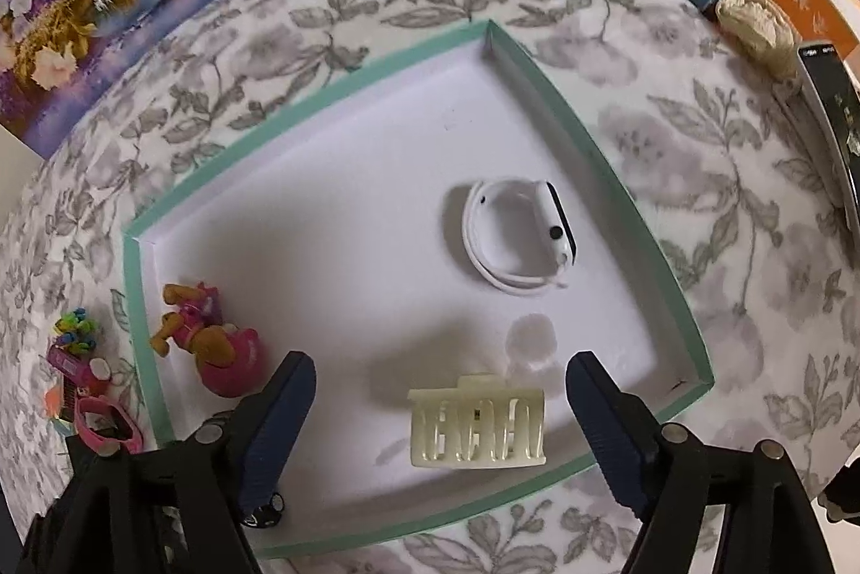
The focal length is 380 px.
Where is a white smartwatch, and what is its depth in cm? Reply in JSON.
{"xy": [540, 194], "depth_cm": 15.5}
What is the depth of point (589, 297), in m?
0.172
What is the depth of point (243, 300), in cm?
20.3
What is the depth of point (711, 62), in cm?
19.4
